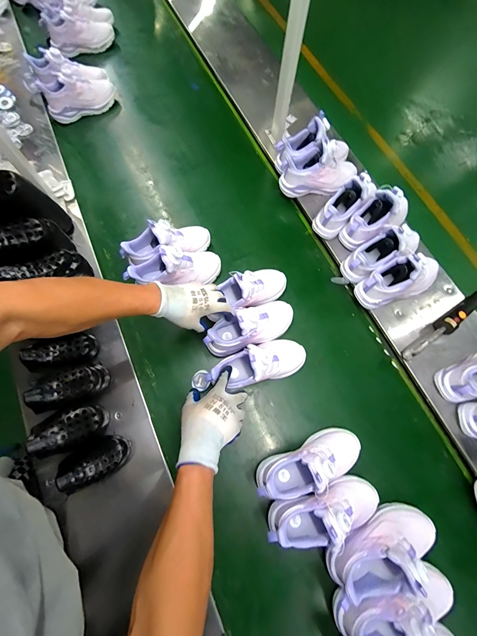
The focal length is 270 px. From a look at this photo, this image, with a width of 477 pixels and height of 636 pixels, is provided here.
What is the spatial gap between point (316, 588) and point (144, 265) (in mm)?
747

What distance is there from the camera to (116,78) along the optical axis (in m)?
0.991

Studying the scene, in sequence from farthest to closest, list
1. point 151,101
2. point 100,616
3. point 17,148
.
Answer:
point 151,101
point 17,148
point 100,616

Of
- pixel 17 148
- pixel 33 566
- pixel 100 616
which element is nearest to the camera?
pixel 33 566

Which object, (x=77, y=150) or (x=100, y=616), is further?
(x=77, y=150)

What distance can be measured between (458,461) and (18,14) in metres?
2.096

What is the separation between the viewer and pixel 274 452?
593mm

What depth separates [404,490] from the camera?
57.8 centimetres

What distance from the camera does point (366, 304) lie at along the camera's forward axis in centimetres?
66.5

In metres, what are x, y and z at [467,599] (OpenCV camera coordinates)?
(0.467, 0.574, 0.552)

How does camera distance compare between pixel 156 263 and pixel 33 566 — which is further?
pixel 156 263

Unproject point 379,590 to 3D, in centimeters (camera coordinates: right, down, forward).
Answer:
(24.3, 46.9, 46.6)

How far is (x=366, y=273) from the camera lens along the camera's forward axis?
0.647 metres

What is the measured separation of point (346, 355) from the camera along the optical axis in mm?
658

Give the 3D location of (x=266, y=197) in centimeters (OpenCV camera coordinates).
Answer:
(8.7, -37.5, 84.3)

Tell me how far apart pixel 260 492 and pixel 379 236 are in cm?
61.1

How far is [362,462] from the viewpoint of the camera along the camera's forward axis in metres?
0.603

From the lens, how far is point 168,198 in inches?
32.31

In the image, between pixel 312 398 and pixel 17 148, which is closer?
pixel 312 398

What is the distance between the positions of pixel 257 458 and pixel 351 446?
198 millimetres

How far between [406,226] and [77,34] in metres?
1.279

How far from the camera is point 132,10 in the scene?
1048 millimetres

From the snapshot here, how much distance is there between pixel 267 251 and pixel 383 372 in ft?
1.423
